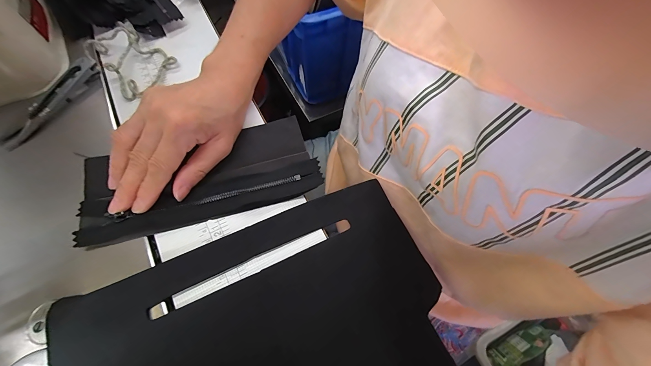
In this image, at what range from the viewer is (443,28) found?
0.580 ft

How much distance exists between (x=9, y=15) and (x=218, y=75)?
0.183m

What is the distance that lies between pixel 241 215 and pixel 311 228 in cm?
5.8

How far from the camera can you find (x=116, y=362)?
0.595 feet

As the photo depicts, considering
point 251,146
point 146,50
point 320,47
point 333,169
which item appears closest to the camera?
point 251,146

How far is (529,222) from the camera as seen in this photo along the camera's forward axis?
15.8 cm

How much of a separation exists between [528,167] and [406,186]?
0.105 metres

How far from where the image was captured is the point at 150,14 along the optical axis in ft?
1.046

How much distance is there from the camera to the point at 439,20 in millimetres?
177

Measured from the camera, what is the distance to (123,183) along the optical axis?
0.217 metres

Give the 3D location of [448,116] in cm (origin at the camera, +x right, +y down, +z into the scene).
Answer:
(7.9, -4.3, 18.2)

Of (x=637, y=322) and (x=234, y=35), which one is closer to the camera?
(x=637, y=322)

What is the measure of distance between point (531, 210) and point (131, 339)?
25.7 centimetres

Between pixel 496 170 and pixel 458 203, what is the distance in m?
0.033

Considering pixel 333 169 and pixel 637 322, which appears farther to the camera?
pixel 333 169

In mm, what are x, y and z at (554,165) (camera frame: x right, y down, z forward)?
(112, -8, 138)

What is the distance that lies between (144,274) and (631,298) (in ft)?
0.956

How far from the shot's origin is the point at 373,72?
0.218 m

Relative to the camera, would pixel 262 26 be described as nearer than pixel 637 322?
No

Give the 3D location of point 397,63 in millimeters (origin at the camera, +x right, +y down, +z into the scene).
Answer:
(51, -84, 200)

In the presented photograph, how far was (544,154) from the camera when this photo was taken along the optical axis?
0.142 m

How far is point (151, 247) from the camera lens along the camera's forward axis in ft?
0.724

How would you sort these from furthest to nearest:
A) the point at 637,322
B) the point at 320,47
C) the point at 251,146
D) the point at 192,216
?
1. the point at 320,47
2. the point at 251,146
3. the point at 192,216
4. the point at 637,322
